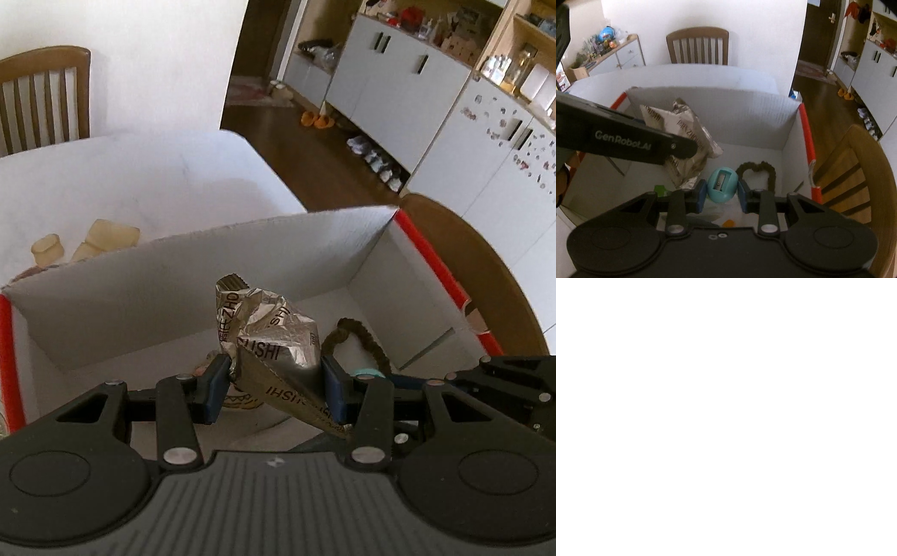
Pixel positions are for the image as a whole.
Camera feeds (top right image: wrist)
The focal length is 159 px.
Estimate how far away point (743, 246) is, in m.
0.048
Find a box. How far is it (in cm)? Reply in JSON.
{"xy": [748, 120], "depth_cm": 23.1}
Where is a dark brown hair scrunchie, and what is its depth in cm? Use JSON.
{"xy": [758, 169], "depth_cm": 23.4}
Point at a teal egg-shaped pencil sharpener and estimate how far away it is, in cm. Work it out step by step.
Position in the image: (722, 185)
Edges: (722, 167), (722, 202)
Size in the image = 202 − 167 = 35 px
Real size ≈ 3.0 cm
Distance = focal length × real size ÷ size in the image = 159 × 3.0 ÷ 35 = 13.6 cm
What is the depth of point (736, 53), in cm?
104.1
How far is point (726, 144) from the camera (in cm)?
27.8
